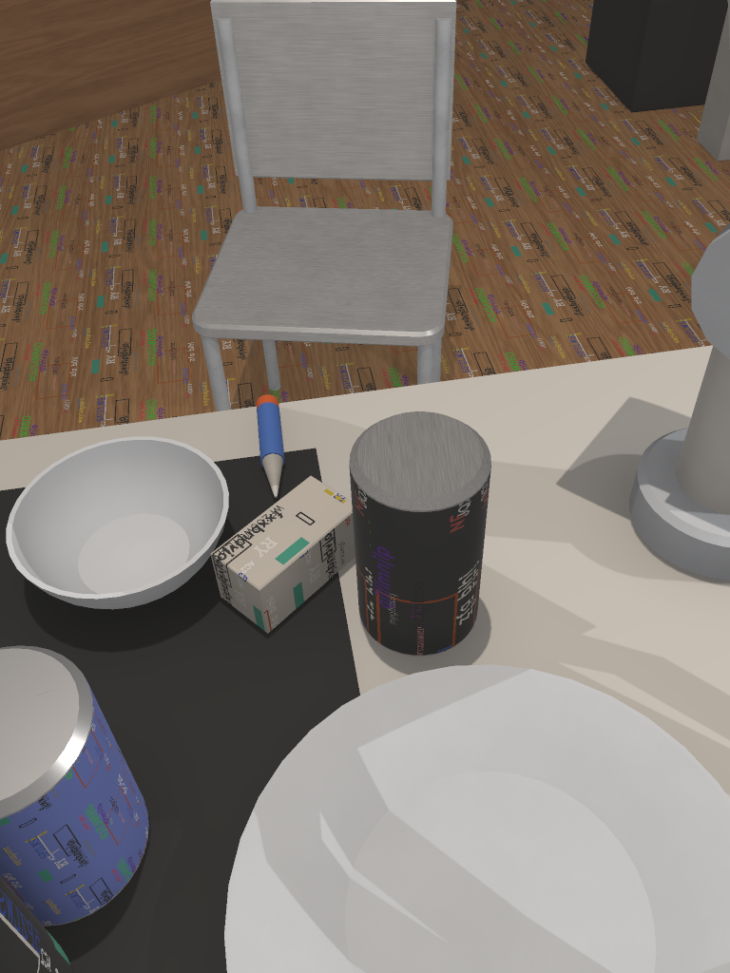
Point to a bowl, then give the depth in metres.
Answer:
(119, 522), 0.542 metres

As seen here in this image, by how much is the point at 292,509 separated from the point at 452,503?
13.3cm

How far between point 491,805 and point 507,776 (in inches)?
0.64

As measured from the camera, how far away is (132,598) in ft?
1.51

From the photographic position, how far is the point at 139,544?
52.9 cm

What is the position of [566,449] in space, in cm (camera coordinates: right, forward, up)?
(13.3, 58.2, 2.4)

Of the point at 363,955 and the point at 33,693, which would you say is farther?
the point at 363,955

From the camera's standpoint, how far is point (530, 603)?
1.627ft

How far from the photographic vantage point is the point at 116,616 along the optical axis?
19.58 inches

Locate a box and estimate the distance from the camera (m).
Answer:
(286, 553), 0.473 m

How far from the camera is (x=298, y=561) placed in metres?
0.47

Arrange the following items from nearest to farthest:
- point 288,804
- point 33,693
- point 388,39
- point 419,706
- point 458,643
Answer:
1. point 33,693
2. point 288,804
3. point 419,706
4. point 458,643
5. point 388,39

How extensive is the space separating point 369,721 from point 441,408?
259 mm

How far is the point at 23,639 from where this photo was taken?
1.602 ft

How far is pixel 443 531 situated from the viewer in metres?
0.40

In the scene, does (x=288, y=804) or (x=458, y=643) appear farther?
(x=458, y=643)

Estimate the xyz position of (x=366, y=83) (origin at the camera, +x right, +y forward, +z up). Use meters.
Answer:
(0.003, 1.578, 0.722)

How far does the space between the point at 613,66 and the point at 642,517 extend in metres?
3.18

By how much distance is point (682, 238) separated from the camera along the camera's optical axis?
99.04 inches
